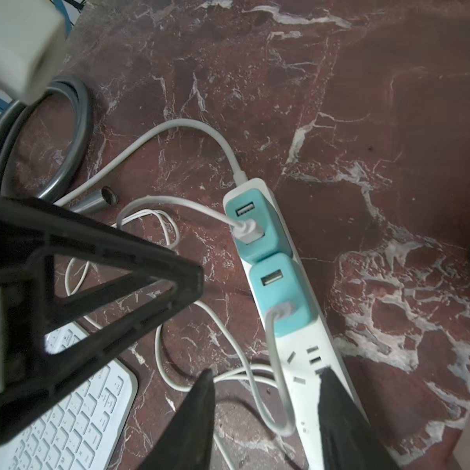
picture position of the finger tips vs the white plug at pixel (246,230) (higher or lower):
lower
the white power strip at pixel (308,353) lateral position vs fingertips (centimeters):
3 to the right
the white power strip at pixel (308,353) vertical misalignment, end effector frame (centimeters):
6 down
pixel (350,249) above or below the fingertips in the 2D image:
above
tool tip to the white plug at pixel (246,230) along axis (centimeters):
7
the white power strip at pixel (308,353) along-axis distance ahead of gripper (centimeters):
6
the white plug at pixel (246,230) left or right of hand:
left
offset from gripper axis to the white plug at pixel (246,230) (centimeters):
1 to the left and 2 up
